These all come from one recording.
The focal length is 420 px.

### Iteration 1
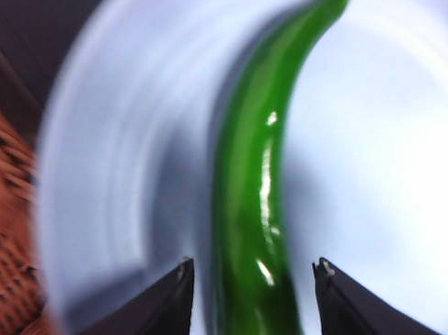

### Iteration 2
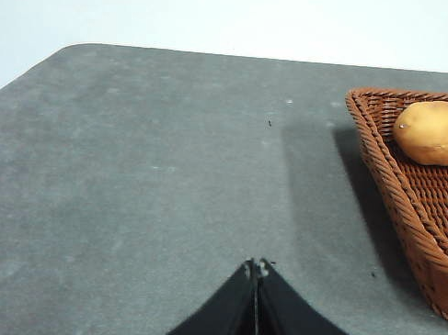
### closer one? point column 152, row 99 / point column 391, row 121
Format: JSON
{"estimate": "point column 391, row 121"}

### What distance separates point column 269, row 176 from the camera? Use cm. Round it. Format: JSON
{"estimate_cm": 40}

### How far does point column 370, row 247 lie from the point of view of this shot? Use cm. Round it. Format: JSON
{"estimate_cm": 31}

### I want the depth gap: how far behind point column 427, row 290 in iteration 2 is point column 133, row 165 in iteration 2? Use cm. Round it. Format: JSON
{"estimate_cm": 14}

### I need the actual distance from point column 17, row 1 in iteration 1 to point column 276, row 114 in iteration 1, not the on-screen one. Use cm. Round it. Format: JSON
{"estimate_cm": 16}

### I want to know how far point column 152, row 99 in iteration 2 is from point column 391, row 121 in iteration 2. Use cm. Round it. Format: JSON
{"estimate_cm": 29}

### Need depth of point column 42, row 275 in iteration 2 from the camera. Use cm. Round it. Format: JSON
{"estimate_cm": 28}

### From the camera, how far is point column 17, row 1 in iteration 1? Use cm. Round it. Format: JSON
{"estimate_cm": 24}

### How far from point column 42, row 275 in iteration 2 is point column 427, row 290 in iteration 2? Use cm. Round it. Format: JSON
{"estimate_cm": 25}

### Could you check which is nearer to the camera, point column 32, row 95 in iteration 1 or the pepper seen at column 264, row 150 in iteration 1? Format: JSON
{"estimate": "pepper seen at column 264, row 150 in iteration 1"}

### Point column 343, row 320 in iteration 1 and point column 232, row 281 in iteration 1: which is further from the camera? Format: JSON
{"estimate": "point column 232, row 281 in iteration 1"}

